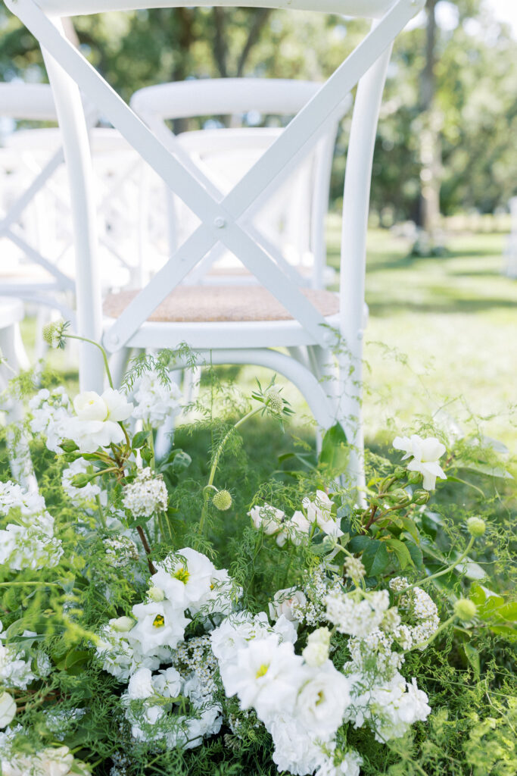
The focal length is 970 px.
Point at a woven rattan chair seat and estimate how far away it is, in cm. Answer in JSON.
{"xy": [220, 304], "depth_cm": 136.9}
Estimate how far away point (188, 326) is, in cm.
123.4
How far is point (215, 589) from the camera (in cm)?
108.6
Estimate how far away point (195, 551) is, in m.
1.083
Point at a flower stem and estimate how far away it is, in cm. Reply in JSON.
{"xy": [216, 462], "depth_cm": 111.6}
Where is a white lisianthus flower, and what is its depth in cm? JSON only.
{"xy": [265, 676], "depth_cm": 91.1}
